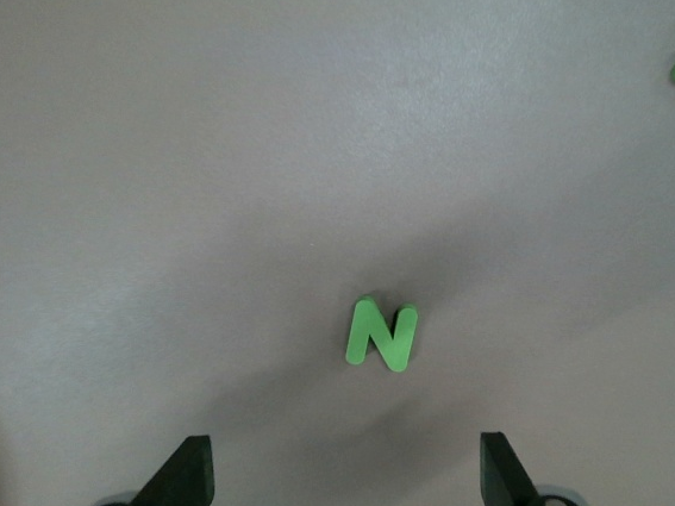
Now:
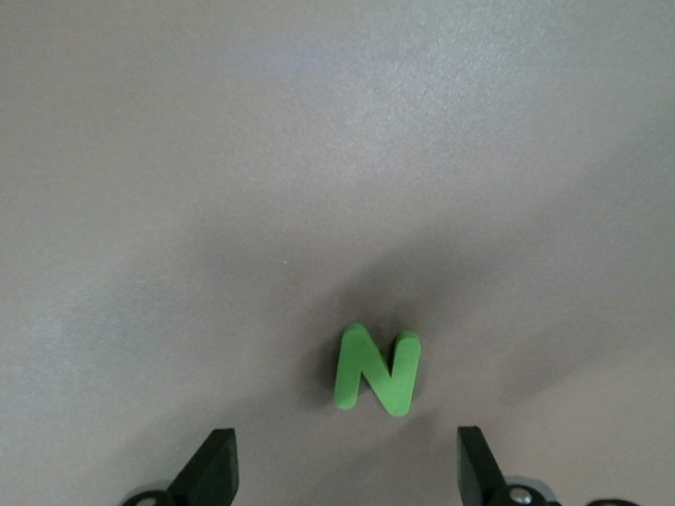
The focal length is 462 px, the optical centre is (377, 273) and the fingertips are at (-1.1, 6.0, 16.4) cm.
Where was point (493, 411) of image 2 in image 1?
[478, 371]
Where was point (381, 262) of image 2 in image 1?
[388, 248]
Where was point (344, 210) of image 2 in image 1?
[360, 204]
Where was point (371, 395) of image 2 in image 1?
[376, 353]
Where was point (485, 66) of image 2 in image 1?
[476, 95]
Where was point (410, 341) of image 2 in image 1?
[409, 311]
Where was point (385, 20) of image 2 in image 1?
[398, 57]
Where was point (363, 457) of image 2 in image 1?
[367, 406]
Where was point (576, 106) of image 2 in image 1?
[547, 129]
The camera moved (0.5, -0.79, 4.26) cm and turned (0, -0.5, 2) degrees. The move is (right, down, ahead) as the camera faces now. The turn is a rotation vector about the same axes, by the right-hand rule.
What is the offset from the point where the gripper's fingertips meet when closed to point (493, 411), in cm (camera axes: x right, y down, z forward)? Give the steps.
Match in image 1: (478, 371)
Lens distortion: small
With the camera's turn undone = (478, 371) rotated by (0, 0.5, -2) degrees = (486, 368)
Shift in y = 368 − 411 = -43 px
Pixels from centre = 368 − 273 = 95 px
Depth = (focal length × move down − pixels from centre × move ahead) ÷ shift = (462 × (-0.79) − 95 × 4.26) ÷ (-43) = (-364.98 − 404.7) ÷ (-43) = -769.68 ÷ (-43) = 17.9 cm
Right of the camera = (x − centre x) × depth ÷ focal length = (493 − 377) × 17.9 ÷ 462 = 4.5 cm
Down from the camera = (y − centre y) × depth ÷ focal length = (411 − 273) × 17.9 ÷ 462 = 5.3 cm
From the fingertips = (right, down, depth) − fingertips = (4.5, 5.3, 17.9) − (-1.1, 6.0, 16.4) = (5.6, -0.7, 1.5) cm
Between the fingers? no
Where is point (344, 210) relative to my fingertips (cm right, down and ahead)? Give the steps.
Match in image 1: (360, 204)
Lens distortion: small
With the camera's turn undone = (360, 204) rotated by (0, 0.5, -2) degrees = (362, 205)
Shift in x = 362 − 344 = 18 px
Pixels from centre = 362 − 377 = -15 px
Depth = (focal length × move right − pixels from centre × move ahead) ÷ shift = (462 × 0.5 − (-15) × 4.26) ÷ 18 = (231 − (-63.9)) ÷ 18 = 294.9 ÷ 18 = 16.4 cm
Right of the camera = (x − centre x) × depth ÷ focal length = (344 − 377) × 16.4 ÷ 462 = -1.2 cm
Down from the camera = (y − centre y) × depth ÷ focal length = (210 − 273) × 16.4 ÷ 462 = -2.2 cm
From the fingertips = (right, down, depth) − fingertips = (-1.2, -2.2, 16.4) − (-1.1, 6.0, 16.4) = (-0.1, -8.2, 0.0) cm
Between the fingers? no
